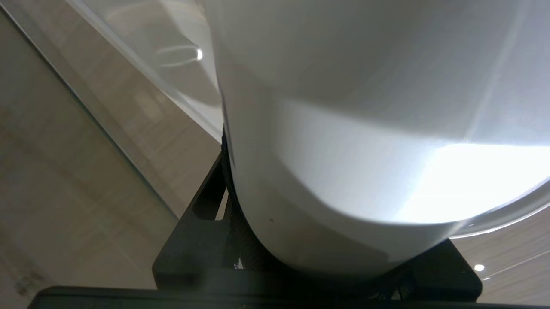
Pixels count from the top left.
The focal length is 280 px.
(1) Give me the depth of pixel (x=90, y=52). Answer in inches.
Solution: 10.6 inches
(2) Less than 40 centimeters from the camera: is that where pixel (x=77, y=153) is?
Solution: Yes
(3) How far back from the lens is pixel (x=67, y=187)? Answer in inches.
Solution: 12.5 inches
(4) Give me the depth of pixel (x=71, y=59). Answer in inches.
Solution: 10.8 inches
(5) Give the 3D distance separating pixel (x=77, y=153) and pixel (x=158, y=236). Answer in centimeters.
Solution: 12.8 centimeters
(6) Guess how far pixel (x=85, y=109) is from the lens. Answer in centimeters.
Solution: 28.9 centimeters
